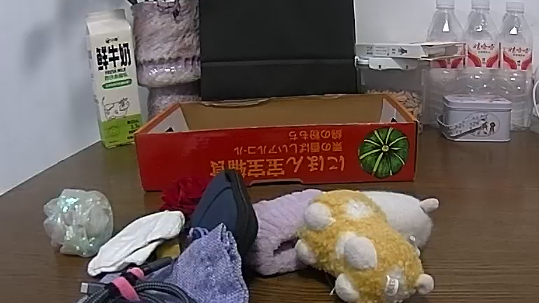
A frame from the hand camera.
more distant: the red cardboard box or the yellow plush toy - The red cardboard box.
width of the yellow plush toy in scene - 5.0 centimeters.
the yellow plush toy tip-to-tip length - 9.2 centimeters.
